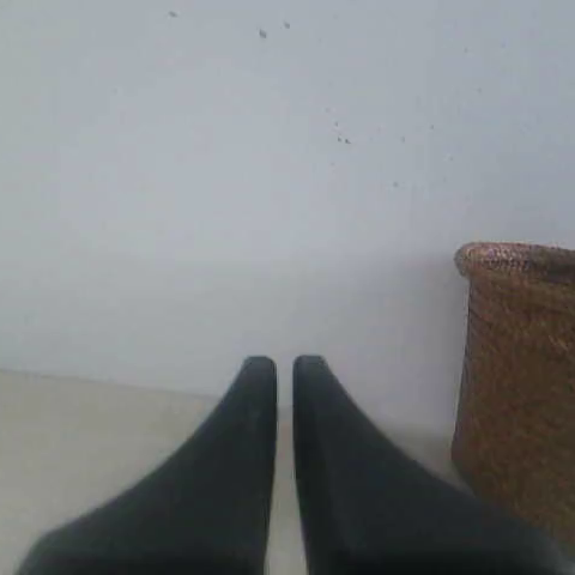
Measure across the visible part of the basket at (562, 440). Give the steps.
Physical size ≈ 29.3 cm
Opposite edges: (562, 249), (562, 543)
Size in pixels = 543 − 249 = 294 px
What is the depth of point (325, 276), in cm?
67.1
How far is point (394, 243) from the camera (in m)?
0.660
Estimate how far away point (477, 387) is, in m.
0.555
